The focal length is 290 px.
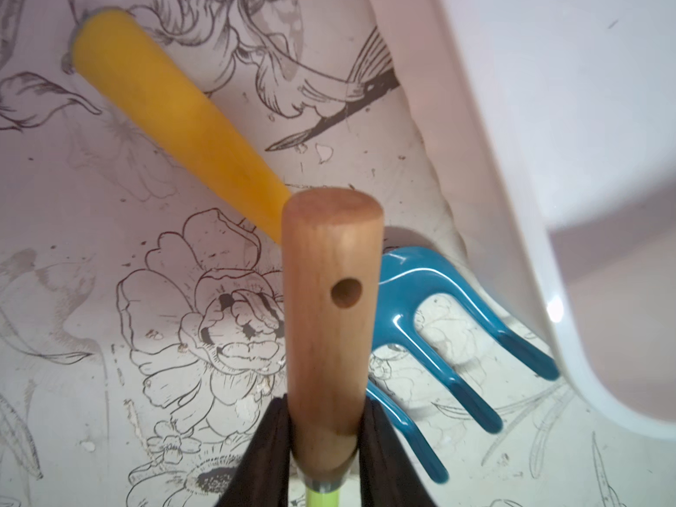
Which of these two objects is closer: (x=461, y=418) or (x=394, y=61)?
(x=394, y=61)

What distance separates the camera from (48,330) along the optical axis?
5.03 inches

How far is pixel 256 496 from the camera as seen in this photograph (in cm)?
5.8

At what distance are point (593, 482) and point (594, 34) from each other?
0.720 ft

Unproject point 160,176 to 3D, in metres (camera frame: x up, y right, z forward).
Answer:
(0.030, -0.075, 0.119)

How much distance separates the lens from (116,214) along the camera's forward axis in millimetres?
120

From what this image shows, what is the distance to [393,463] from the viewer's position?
0.068 metres

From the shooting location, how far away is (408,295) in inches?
5.27

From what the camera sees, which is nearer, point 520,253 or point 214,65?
point 520,253

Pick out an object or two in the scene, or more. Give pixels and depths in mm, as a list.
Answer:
- small lime-green rake (332, 309): 62 mm
- yellow handle (197, 129): 99 mm

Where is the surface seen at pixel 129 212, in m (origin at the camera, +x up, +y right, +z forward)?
(0.016, -0.089, 0.121)

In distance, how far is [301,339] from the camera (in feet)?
0.218

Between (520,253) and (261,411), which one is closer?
(520,253)

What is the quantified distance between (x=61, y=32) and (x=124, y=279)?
9.2 centimetres

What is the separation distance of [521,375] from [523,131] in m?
0.114

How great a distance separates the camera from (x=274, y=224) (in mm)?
113

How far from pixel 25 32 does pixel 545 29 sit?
200 millimetres

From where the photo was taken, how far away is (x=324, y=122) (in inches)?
4.76
